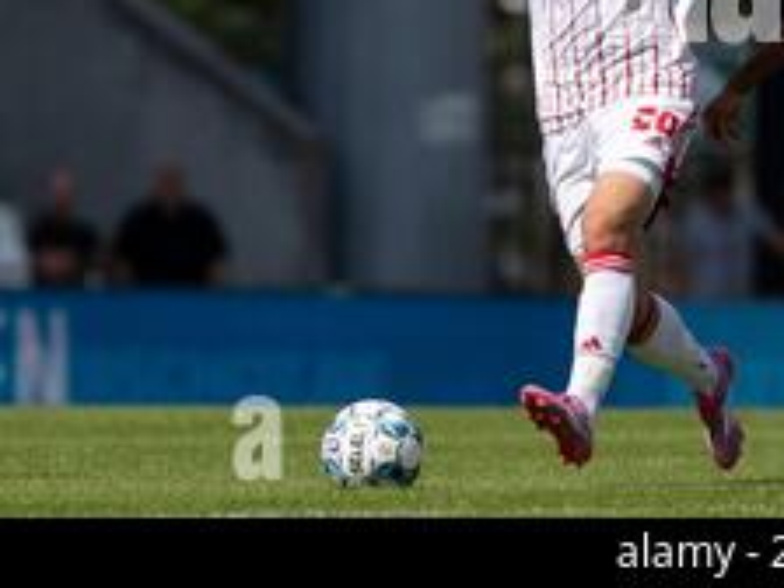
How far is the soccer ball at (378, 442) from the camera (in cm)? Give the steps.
Opposite edges: (320, 442), (424, 442)
Actual span ≈ 29.8 cm
Span in the image = 424 − 320 = 104 px
Focal length ≈ 4840 px
Distance = focal length × actual span ÷ span in the image = 4840 × 29.8 ÷ 104 = 1386.8 cm
